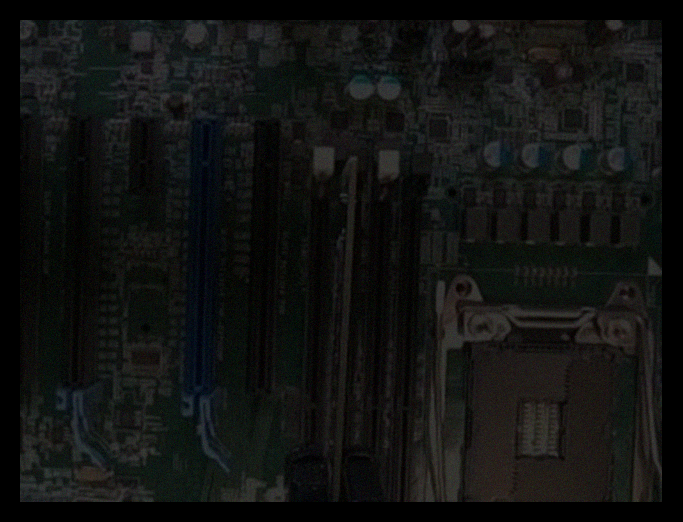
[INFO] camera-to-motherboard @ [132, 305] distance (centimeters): 23
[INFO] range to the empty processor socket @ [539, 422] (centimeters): 24
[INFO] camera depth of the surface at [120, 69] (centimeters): 23
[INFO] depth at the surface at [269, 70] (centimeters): 24
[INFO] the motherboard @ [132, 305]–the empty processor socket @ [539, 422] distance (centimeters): 14
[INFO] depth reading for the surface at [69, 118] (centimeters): 22
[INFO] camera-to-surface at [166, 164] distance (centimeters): 23
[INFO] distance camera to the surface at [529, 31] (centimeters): 25
